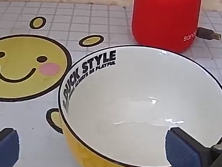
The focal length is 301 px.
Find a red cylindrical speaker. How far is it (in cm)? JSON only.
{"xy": [165, 11], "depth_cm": 31.3}
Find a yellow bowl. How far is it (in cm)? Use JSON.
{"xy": [145, 116], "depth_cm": 24.4}
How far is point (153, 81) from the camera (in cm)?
24.3
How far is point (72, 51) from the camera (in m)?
0.352
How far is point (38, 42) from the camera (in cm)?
36.5
